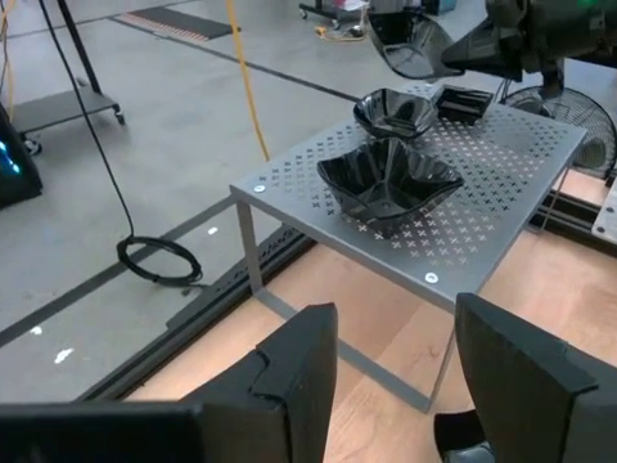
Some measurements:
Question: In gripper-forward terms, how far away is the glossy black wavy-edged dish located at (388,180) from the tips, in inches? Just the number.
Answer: 10.4

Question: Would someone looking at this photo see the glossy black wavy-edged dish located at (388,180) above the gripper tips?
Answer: yes

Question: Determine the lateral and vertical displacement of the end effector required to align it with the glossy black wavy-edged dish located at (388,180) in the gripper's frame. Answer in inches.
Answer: right by 0.8; down by 1.0

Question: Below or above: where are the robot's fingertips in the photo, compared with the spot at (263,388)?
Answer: above

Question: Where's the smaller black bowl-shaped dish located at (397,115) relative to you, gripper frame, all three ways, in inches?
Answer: right by 1.2; up by 1.1; forward by 12.9

